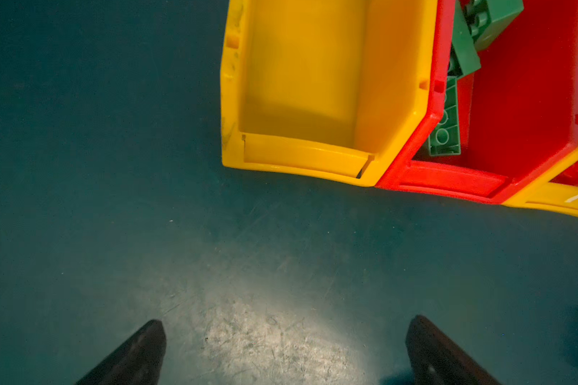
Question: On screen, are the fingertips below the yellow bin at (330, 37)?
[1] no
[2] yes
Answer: [2] yes

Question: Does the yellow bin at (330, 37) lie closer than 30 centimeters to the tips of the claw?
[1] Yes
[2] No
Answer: [1] Yes

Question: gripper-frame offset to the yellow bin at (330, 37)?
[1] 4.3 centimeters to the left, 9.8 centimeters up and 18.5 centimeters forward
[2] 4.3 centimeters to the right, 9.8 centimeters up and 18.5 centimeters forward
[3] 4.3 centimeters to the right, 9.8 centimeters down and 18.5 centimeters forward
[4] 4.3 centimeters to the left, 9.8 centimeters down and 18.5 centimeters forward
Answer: [2] 4.3 centimeters to the right, 9.8 centimeters up and 18.5 centimeters forward

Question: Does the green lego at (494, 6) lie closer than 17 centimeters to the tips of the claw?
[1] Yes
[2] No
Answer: [2] No

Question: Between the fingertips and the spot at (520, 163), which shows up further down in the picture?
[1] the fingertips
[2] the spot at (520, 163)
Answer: [1] the fingertips

